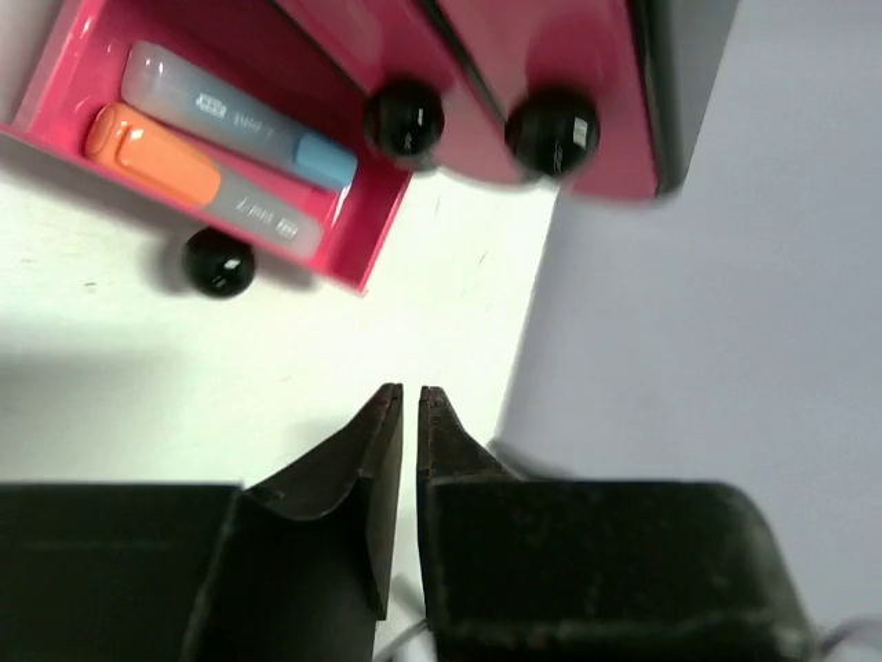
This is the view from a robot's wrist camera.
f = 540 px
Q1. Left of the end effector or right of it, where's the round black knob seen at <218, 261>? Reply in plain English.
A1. The round black knob seen at <218, 261> lies to the gripper's left.

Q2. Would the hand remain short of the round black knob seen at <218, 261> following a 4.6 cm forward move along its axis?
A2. Yes

